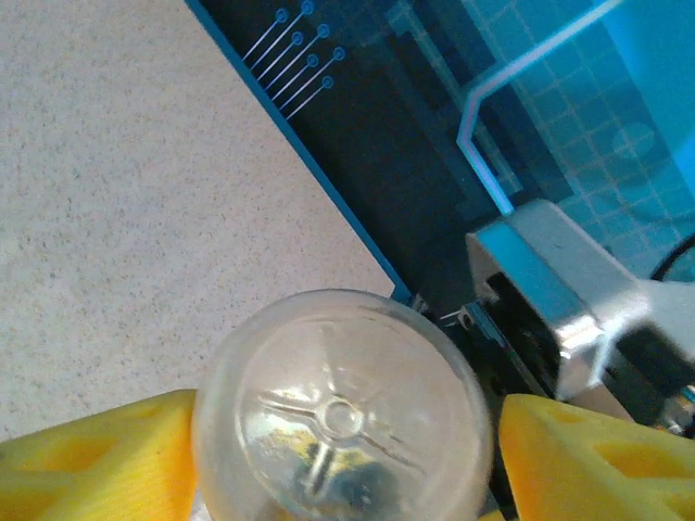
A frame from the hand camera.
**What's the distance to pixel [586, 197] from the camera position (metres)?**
0.560 metres

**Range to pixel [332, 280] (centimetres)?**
59.3 centimetres

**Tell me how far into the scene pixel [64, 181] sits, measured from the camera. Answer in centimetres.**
37.5 centimetres

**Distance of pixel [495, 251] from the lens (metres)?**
0.111 metres

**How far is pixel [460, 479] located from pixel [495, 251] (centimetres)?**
5.6 centimetres

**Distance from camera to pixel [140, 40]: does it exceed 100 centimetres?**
No

